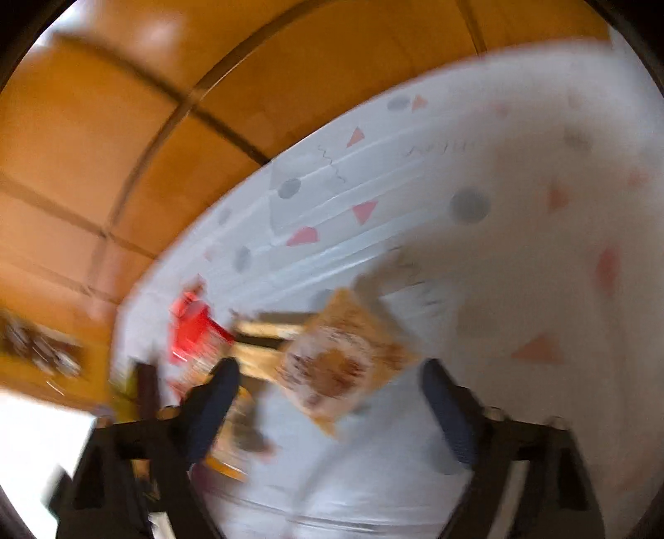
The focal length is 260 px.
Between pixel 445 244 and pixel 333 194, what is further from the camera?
pixel 333 194

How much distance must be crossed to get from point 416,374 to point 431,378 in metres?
0.054

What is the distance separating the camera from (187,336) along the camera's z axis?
28.5 cm

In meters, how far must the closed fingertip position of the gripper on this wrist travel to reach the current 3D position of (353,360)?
0.027

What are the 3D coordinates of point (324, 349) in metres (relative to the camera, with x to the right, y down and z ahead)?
(-0.004, 0.037, 0.156)

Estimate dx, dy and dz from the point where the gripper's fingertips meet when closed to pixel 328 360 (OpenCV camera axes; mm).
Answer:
(-2, 7, 24)

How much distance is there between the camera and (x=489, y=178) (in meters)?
0.156

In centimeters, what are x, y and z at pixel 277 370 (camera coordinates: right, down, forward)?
(-3.4, 5.3, 15.8)

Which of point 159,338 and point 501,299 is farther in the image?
point 159,338

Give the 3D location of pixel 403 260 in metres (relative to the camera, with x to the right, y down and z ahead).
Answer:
(0.053, -0.021, 0.179)

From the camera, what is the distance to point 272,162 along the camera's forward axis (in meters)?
0.328

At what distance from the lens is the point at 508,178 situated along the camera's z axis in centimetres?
14.6

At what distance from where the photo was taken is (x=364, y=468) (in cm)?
14.3

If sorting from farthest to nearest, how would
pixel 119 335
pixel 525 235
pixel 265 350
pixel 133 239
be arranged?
pixel 119 335 → pixel 133 239 → pixel 265 350 → pixel 525 235

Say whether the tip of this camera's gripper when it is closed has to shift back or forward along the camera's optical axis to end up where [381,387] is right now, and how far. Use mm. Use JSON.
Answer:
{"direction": "forward", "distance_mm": 30}

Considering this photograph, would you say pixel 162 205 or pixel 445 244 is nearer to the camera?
pixel 445 244

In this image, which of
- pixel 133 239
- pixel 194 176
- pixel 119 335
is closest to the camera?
pixel 194 176

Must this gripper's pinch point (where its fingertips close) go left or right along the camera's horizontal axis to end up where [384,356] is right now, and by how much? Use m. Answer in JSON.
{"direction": "right", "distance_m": 0.032}

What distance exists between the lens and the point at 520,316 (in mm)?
123

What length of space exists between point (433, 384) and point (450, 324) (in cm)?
6.5

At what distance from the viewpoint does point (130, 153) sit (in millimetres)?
270

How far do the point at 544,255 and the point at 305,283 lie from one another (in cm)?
19.0

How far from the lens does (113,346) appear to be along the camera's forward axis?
71.3cm

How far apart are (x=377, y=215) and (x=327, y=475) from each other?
0.210 m

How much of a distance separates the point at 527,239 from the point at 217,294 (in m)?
0.320

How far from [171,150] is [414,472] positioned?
0.477m

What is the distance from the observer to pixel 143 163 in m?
0.298
